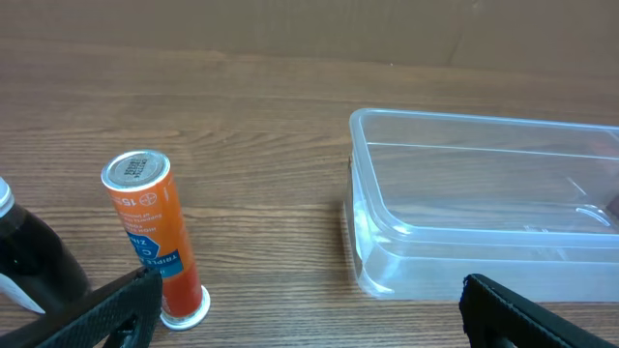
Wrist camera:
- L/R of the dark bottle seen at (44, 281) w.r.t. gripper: Left
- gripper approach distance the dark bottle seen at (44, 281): 61 mm
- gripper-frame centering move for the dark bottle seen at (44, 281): Left 152 mm and down 61 mm
